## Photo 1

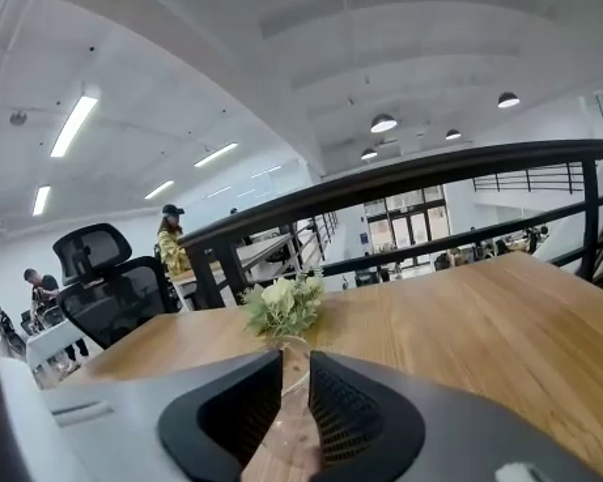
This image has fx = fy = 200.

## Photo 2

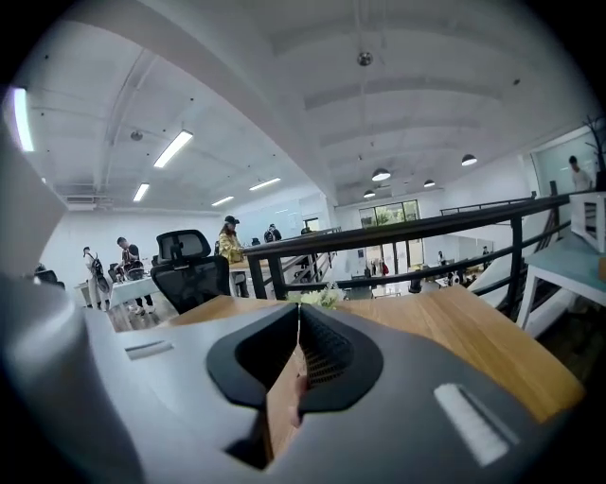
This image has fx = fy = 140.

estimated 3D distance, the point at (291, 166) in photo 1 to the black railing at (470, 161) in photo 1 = 5.2 metres
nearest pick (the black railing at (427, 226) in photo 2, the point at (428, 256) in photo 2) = The black railing at (427, 226) in photo 2
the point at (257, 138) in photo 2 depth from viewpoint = 3.4 metres
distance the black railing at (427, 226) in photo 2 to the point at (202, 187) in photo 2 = 6.9 metres
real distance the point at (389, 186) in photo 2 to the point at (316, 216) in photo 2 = 4.0 metres
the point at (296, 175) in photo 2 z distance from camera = 5.4 metres
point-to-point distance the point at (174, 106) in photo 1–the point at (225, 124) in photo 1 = 1.6 metres
